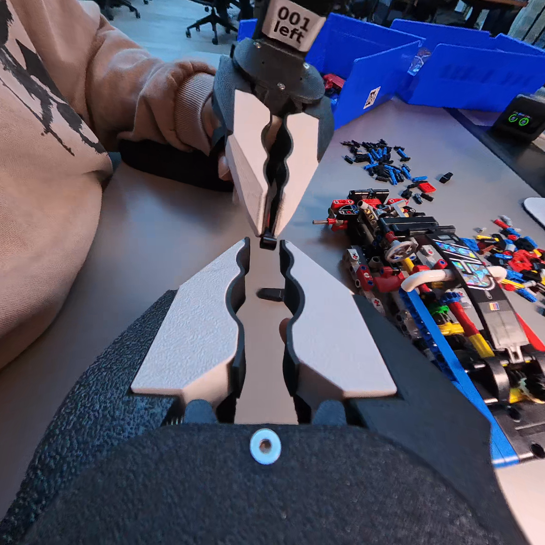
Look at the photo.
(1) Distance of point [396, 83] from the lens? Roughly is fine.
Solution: 51 cm
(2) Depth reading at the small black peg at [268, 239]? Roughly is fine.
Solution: 15 cm
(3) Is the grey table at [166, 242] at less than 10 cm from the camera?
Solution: no
